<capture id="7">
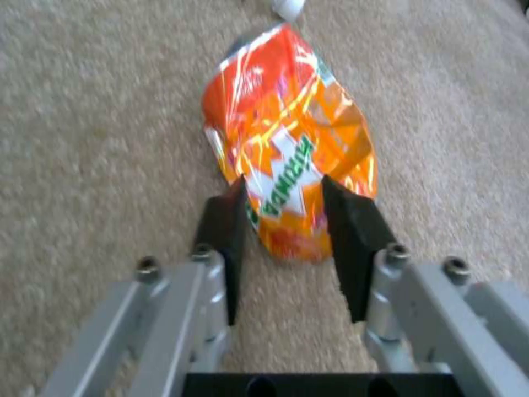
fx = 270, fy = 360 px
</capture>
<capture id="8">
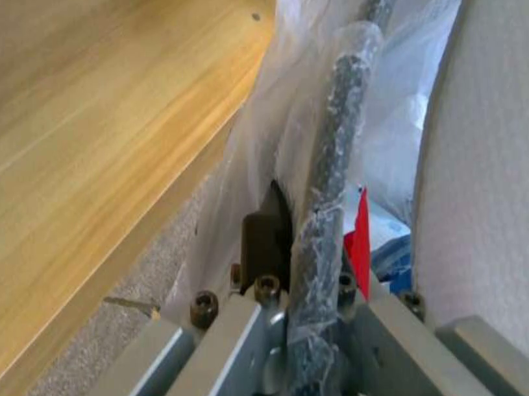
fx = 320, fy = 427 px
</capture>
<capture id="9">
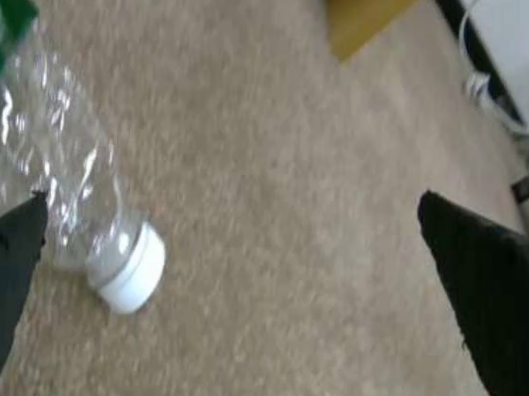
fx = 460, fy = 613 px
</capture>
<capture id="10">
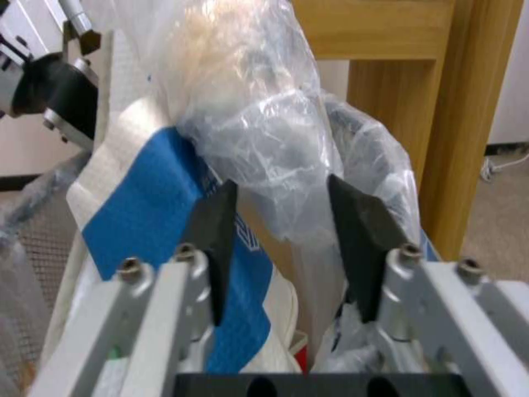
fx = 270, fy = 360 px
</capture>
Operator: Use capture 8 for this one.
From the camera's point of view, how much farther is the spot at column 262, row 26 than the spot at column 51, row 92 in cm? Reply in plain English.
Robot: About 15.6 cm further away.
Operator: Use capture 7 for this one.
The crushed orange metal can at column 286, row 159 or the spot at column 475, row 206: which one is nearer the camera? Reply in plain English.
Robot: The crushed orange metal can at column 286, row 159 is closer to the camera.
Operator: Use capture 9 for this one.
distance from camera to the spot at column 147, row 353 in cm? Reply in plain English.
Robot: It's 22.1 cm away.
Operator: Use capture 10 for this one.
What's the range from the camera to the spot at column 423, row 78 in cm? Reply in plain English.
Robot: The spot at column 423, row 78 sits about 57.1 cm away.
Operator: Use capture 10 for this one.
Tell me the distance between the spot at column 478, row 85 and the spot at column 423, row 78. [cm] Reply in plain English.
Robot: Roughly 11.9 cm in a straight line.
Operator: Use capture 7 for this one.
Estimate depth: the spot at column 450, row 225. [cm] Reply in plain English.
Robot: The camera is 26.0 cm from the spot at column 450, row 225.
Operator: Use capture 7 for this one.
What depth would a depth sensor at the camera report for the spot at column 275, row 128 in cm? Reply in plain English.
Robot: About 15.3 cm from the camera.
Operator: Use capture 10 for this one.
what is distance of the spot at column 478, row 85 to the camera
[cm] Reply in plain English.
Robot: It's 57.0 cm away.
